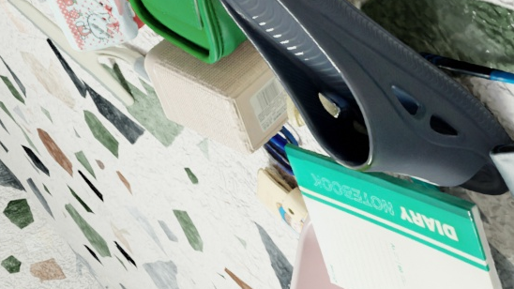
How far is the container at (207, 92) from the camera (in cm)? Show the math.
Endpoints: (156, 95), (286, 95)
Physical size ≈ 12.0 cm
Size in pixels = 286 - 156 = 130 px
Focal length ≈ 860 px
Distance = focal length × physical size / size in pixels = 860 × 12.0 / 130 = 79.4 cm
